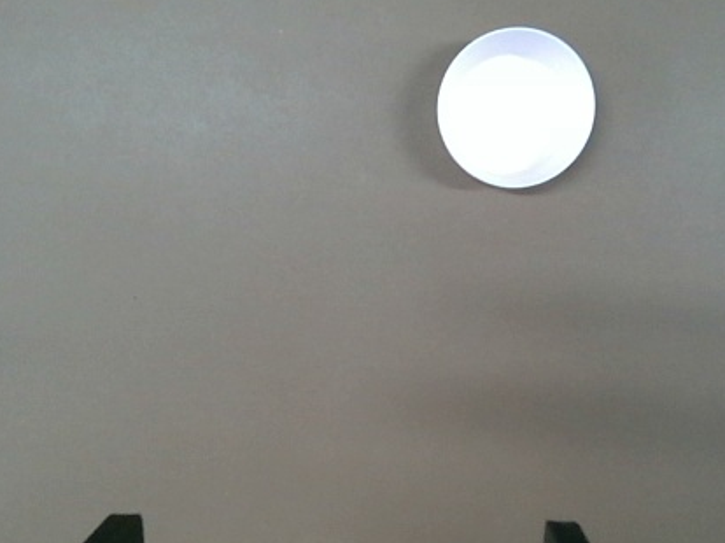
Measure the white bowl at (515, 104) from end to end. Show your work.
Physical span: about 12.4 cm
Edge pixels: (516, 27), (516, 188)
Span in the image = 188 - 27 = 161 px
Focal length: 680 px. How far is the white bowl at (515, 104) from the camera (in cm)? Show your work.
Depth = focal length * physical span / span in the image = 680 * 12.4 / 161 = 52.4 cm
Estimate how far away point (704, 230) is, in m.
0.570
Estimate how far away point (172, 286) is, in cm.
59.0
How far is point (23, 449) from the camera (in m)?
0.616
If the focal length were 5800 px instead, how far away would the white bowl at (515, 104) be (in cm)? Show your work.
Depth = focal length * physical span / span in the image = 5800 * 12.4 / 161 = 446.7 cm
